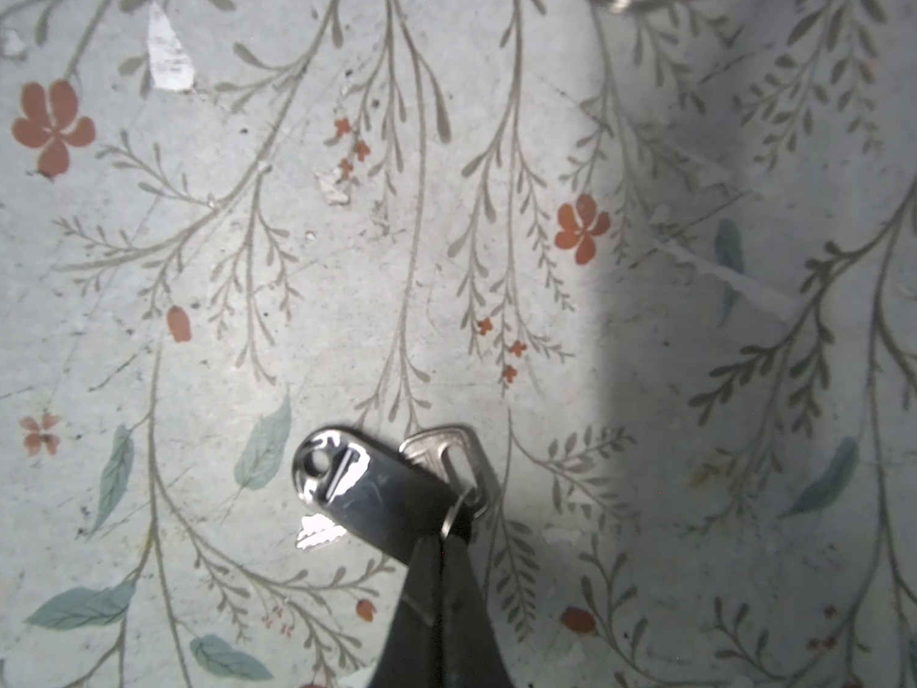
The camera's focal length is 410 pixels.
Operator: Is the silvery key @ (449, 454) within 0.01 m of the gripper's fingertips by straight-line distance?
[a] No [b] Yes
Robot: [a] No
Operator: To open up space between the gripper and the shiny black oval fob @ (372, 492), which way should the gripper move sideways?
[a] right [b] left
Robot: [a] right
